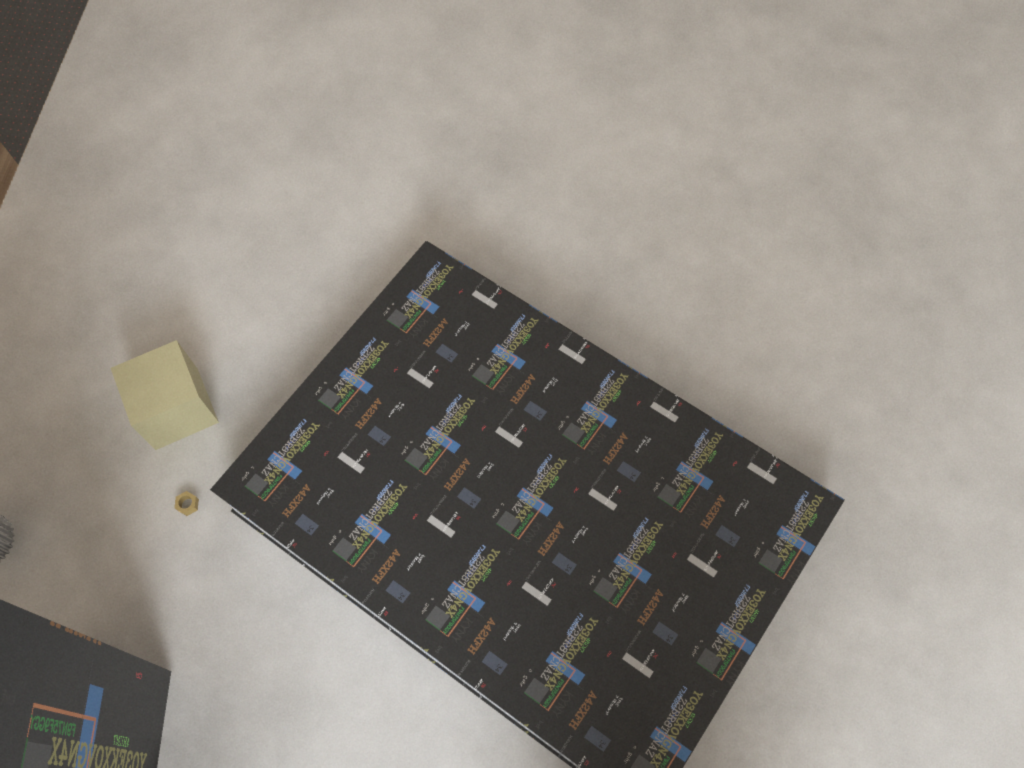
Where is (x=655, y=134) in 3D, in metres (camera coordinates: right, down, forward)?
(0.080, -0.140, 0.558)

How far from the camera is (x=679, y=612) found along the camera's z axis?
41.7 cm

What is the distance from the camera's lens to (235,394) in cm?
49.8

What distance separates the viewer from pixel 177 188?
0.55m

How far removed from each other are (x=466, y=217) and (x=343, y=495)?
177 millimetres

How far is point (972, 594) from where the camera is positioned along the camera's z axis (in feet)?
1.48

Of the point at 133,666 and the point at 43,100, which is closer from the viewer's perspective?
the point at 133,666

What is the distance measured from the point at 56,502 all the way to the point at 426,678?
0.20 m

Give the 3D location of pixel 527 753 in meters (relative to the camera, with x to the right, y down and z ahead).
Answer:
(0.007, 0.159, 0.427)

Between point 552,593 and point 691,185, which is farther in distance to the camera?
point 691,185

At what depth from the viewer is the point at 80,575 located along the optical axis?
0.46 m

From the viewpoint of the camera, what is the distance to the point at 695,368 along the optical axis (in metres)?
0.50

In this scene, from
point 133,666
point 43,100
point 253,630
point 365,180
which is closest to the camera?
point 133,666

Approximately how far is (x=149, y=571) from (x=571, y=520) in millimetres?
199

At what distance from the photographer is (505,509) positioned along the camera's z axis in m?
0.44

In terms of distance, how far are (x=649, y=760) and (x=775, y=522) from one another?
4.48 inches

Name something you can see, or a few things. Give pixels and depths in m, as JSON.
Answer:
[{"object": "cube", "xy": [164, 395], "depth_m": 0.462}]

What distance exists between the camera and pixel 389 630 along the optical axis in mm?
448
